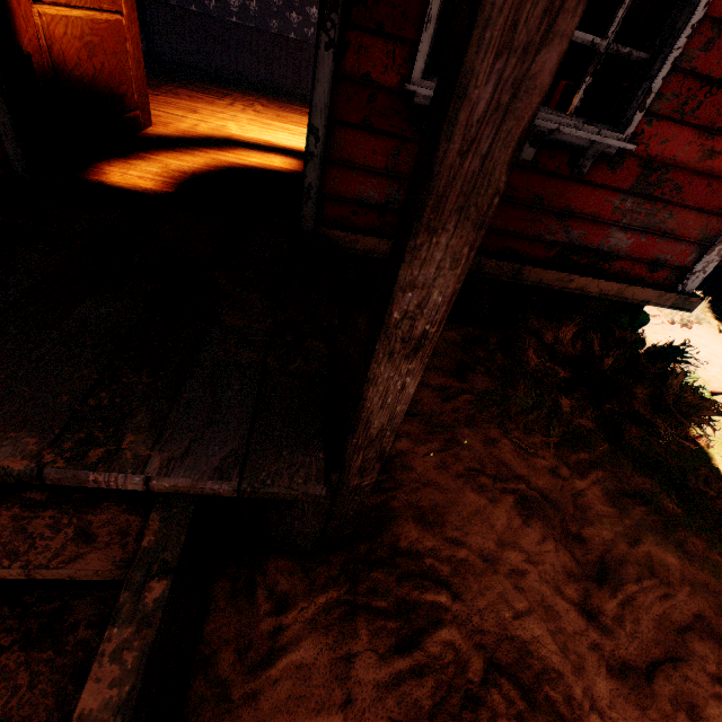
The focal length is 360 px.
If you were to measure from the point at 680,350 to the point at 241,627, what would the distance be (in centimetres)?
322

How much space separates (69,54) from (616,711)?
4.33m

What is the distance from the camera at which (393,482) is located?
1867 mm

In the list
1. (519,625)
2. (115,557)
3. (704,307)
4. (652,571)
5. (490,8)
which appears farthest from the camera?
(704,307)

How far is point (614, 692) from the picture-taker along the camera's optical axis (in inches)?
56.3

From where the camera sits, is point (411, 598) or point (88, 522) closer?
point (88, 522)

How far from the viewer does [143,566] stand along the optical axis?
90cm

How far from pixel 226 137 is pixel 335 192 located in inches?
83.5

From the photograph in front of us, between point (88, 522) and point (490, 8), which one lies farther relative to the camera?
point (88, 522)

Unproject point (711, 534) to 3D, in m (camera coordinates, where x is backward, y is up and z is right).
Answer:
(-2.05, -0.99, 1.99)

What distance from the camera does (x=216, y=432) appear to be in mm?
1142

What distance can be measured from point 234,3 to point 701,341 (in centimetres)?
1009

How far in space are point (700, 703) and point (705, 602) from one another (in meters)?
0.49

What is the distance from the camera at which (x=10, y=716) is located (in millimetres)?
841

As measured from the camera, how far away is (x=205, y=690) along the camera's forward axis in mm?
1282

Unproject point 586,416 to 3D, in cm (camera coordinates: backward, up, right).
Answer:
(-247, -38, 154)

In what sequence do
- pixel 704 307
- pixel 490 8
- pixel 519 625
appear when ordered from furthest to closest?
pixel 704 307 > pixel 519 625 > pixel 490 8

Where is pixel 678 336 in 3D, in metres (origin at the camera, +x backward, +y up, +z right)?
(-4.03, 0.27, 3.55)

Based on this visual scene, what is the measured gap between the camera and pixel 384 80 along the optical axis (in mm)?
2002

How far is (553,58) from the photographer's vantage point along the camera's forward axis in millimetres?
526

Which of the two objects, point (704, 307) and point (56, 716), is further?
point (704, 307)

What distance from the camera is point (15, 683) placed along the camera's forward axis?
2.89 ft

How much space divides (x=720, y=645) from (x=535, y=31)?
8.15 feet
